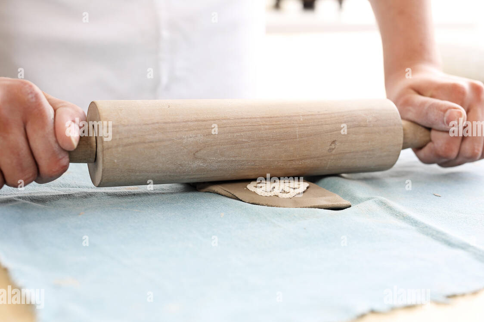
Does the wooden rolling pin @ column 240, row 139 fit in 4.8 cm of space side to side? No
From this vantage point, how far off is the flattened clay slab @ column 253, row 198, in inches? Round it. The camera is 27 in from the flattened clay slab @ column 253, row 198.
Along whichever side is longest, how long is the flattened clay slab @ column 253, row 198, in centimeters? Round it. close to 14 cm
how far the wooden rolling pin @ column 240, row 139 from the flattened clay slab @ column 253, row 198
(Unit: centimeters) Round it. It's about 5 cm.
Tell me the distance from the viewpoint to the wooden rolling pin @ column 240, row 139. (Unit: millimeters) 702 mm or so.
